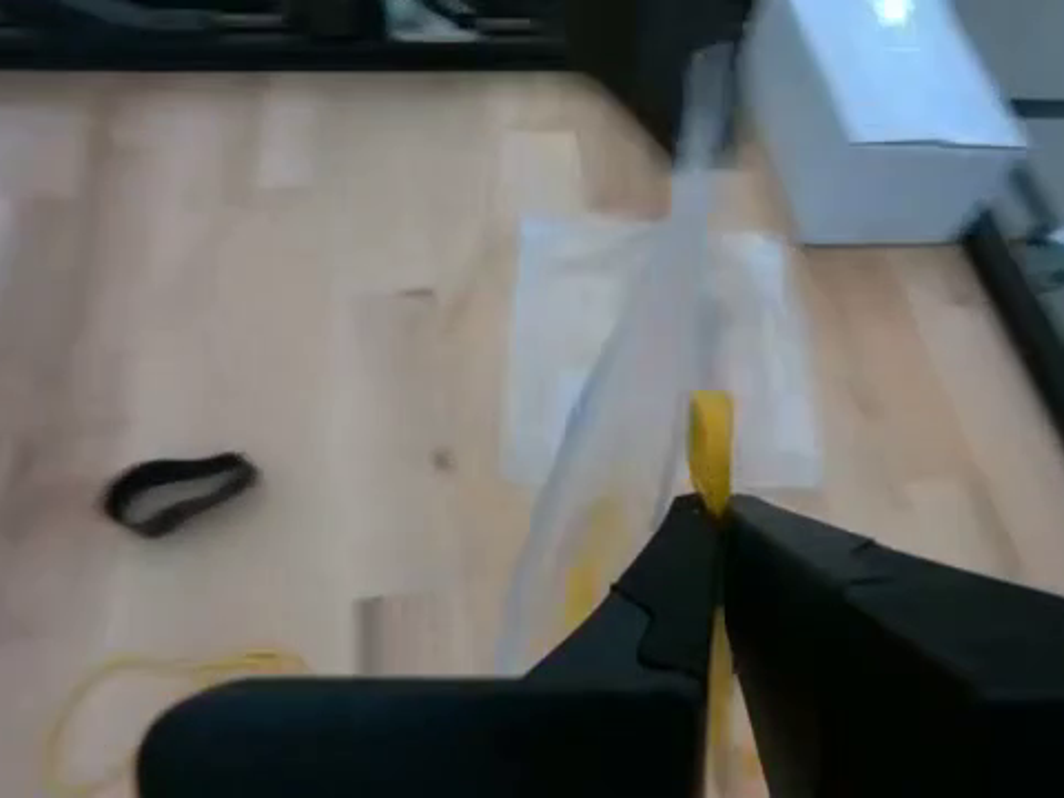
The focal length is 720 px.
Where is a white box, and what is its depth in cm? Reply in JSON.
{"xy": [885, 123], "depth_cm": 37.1}
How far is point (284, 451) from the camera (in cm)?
32.0
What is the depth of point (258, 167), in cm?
39.6
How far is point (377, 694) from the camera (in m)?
0.036
